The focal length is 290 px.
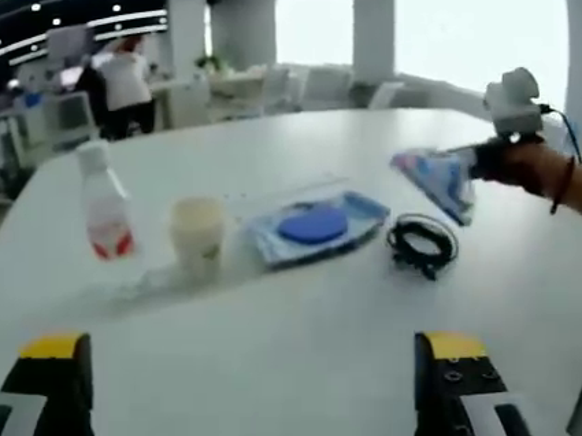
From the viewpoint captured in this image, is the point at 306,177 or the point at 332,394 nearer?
the point at 332,394

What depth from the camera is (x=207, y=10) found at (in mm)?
4787

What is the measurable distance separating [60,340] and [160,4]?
22.379 feet

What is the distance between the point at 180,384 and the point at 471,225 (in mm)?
500

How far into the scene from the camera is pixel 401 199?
0.52 m

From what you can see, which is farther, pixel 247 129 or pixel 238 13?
pixel 238 13

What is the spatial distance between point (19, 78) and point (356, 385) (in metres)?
5.90

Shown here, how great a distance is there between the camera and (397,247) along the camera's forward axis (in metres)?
0.37

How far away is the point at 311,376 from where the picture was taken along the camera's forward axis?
0.23 m

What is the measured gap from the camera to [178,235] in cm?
28.4

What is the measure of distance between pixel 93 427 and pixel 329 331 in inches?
9.40

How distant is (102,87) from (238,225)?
2069 millimetres

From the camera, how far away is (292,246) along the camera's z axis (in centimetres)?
38.7

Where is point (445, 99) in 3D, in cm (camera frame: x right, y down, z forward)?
(140.0, -101.8, 216.4)

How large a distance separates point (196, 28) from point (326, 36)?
9.258 ft

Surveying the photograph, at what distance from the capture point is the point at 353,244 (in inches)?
15.69

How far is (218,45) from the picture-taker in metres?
5.45

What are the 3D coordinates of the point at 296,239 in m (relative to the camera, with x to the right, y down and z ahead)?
(0.008, 0.028, 0.393)

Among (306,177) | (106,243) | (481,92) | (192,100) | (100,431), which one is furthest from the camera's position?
(192,100)

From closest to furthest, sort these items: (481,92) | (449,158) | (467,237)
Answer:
(449,158) → (467,237) → (481,92)

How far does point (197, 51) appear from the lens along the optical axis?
182.46 inches

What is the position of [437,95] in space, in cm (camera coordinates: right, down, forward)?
(135.2, -107.4, 222.1)

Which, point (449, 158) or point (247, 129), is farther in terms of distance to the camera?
point (247, 129)
